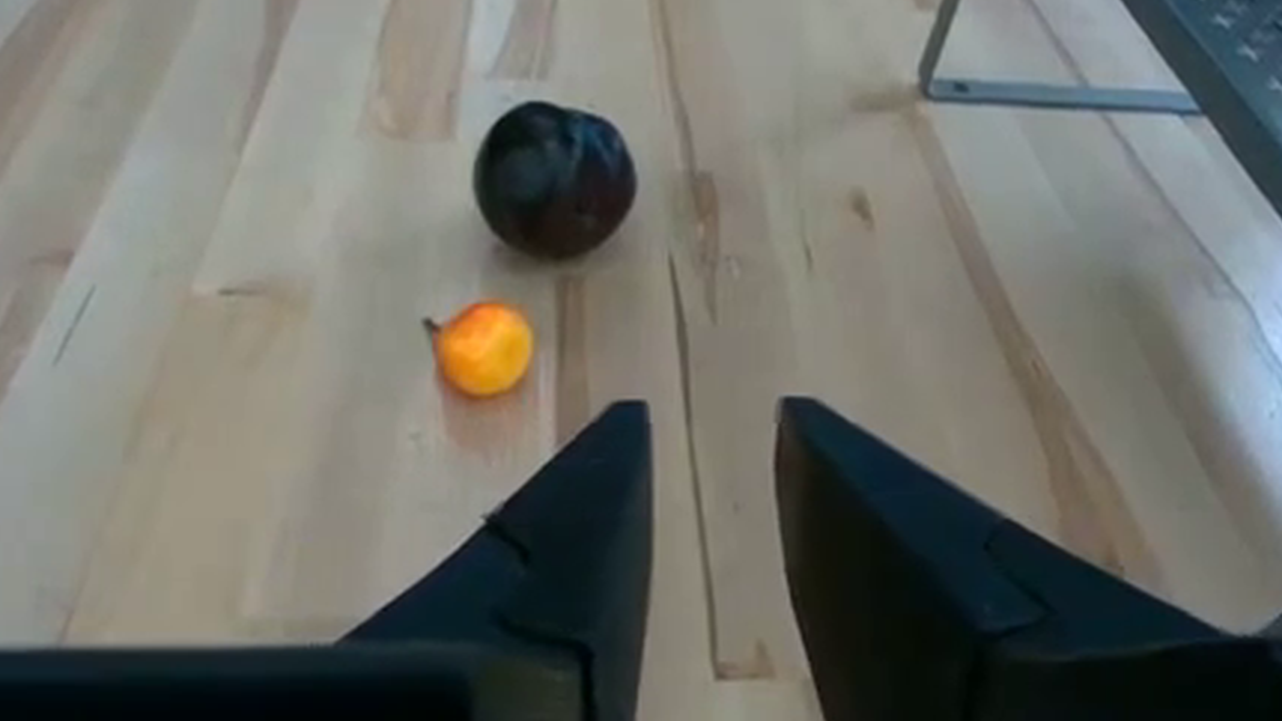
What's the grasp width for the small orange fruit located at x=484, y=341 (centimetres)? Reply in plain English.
Probably around 3.1 centimeters.
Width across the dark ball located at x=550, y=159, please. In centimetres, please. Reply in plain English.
Just about 5.8 centimeters.
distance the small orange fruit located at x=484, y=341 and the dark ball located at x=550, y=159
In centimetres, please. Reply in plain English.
I'd say 7.0 centimeters.
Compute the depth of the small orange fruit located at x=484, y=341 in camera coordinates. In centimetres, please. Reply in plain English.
The depth is 31.5 centimeters.
